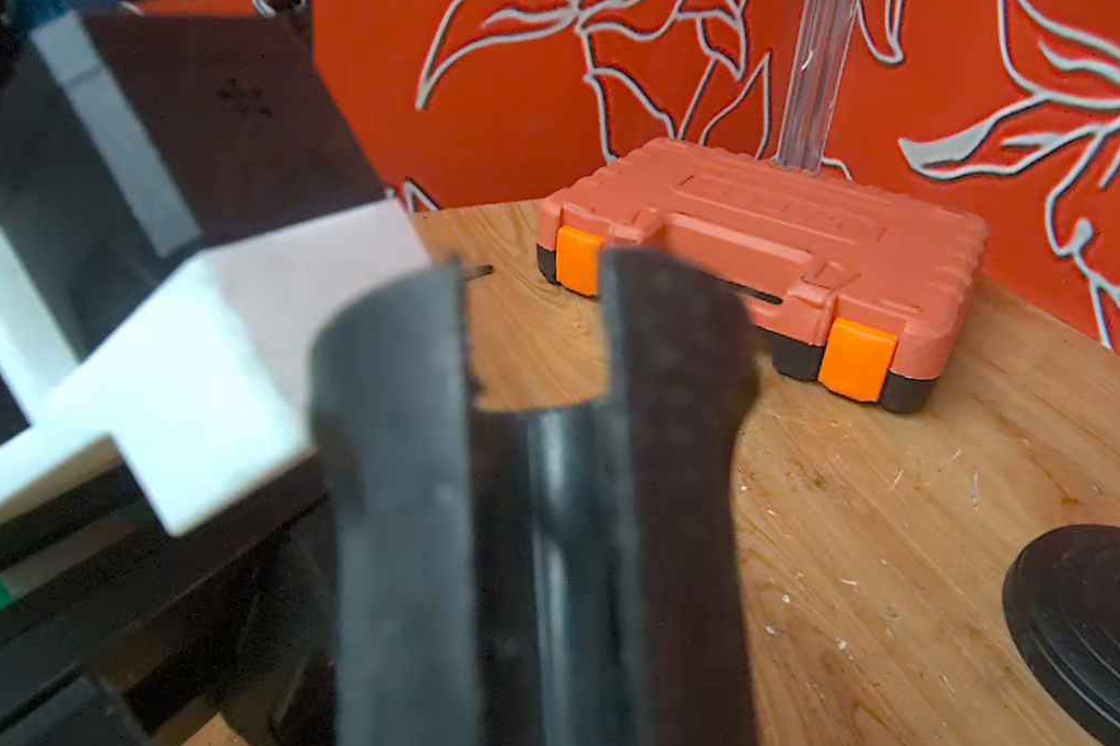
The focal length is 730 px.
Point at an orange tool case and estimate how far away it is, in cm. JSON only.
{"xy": [856, 264], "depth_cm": 44.5}
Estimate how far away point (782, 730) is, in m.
0.265
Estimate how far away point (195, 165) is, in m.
0.072
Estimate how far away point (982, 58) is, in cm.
59.4
